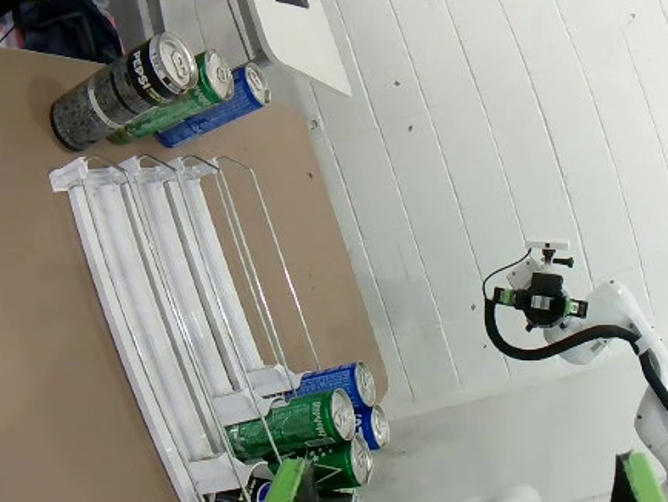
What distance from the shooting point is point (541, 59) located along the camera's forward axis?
177.5 centimetres

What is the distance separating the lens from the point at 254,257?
0.760m

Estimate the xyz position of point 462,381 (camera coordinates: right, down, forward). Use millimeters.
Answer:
(485, 490, 2021)

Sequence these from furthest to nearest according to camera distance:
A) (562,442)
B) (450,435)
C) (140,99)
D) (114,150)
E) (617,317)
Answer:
(450,435) → (562,442) → (617,317) → (114,150) → (140,99)

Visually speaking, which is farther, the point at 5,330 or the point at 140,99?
the point at 140,99

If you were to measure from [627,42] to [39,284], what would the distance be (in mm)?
1927

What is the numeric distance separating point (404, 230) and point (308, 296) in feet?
3.891

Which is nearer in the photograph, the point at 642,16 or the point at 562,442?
the point at 642,16

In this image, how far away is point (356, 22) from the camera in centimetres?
195.1

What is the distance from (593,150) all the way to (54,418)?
1839 millimetres

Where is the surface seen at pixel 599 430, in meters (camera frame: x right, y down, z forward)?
(0.959, 0.640, 1.777)

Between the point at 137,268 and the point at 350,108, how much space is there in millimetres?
1608

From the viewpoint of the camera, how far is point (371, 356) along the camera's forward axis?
1070 mm

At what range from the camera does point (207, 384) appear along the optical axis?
568 mm

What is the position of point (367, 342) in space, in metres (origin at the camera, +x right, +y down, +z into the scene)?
(0.063, 0.177, 1.063)

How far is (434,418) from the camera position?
6.665 ft

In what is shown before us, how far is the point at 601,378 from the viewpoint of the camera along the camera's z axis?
5.879 ft

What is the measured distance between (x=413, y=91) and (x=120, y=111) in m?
1.628

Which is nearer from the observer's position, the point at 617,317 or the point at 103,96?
the point at 103,96

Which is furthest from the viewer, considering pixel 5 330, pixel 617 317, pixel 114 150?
pixel 617 317

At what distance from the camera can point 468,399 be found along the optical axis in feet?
6.547

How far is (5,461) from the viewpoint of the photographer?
0.327m

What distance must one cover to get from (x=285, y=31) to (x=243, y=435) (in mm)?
989
